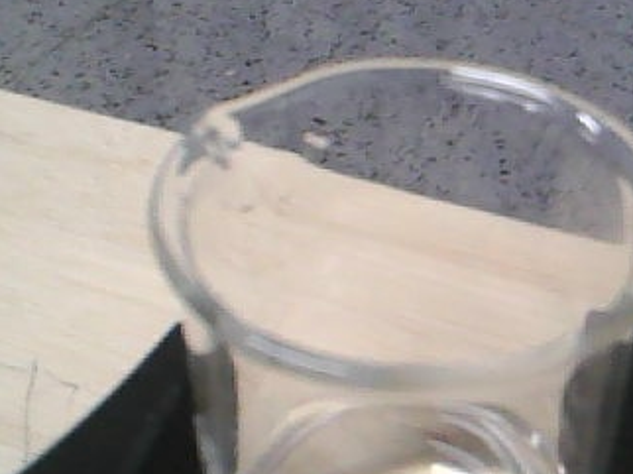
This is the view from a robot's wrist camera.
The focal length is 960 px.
- Distance of the spot at pixel x=443, y=284 from camera < 90mm?
1) Yes
2) No
- 2
- I wonder if the spot at pixel x=193, y=473 is further away from the camera than the spot at pixel x=543, y=237.
1) Yes
2) No
- 2
- Can you measure the spot at pixel x=193, y=473 to the spot at pixel x=563, y=433?
1) 37mm
2) 71mm
- 1
- depth of the spot at pixel x=551, y=174 relative to the spot at pixel x=563, y=433, how much more
1) 58mm
2) 37mm
- 1
- How far is the spot at pixel x=551, y=174 from the spot at pixel x=388, y=341?
1) 51mm
2) 72mm
3) 101mm
- 1
